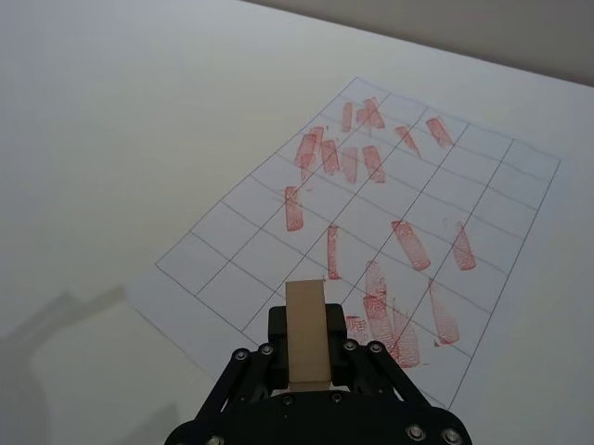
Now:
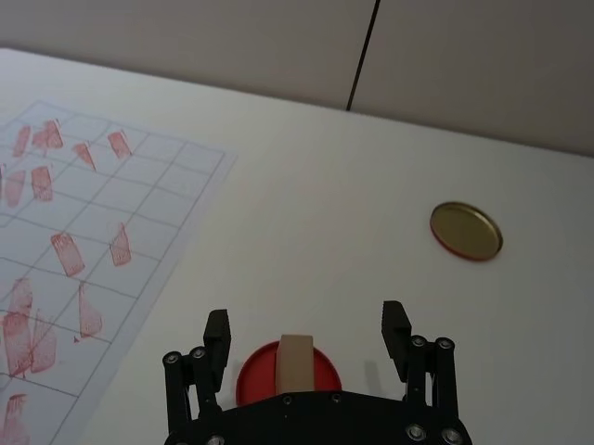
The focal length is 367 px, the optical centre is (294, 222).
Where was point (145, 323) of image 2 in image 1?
[505, 344]
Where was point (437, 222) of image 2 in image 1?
out of view
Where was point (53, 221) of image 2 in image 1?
[390, 206]
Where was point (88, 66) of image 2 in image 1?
[392, 44]
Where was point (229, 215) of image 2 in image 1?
[581, 237]
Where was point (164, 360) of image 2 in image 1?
on the gripper
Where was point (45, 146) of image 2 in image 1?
[368, 124]
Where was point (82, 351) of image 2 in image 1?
[444, 358]
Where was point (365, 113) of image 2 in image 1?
out of view
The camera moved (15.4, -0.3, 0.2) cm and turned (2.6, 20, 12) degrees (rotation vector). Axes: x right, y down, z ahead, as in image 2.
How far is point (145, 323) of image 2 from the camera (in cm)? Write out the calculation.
Same point in image 1: (505, 344)
Lens distortion: small
Corrected for the turn = (505, 344) rotated by (-2.6, -20, -12) degrees = (379, 317)
Shift in x = 379 - 145 = 234 px
Pixels from centre = 379 - 294 = 85 px
Depth = (focal length * move right - pixels from centre * move ahead) / shift = (367 * 15.4 - 85 * 0.2) / 234 = (5651.8 - 17) / 234 = 5634.8 / 234 = 24.1 cm
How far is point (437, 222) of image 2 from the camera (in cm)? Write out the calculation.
Same point in image 1: out of view, so can't triangulate
Estimated depth ~ 32.6 cm
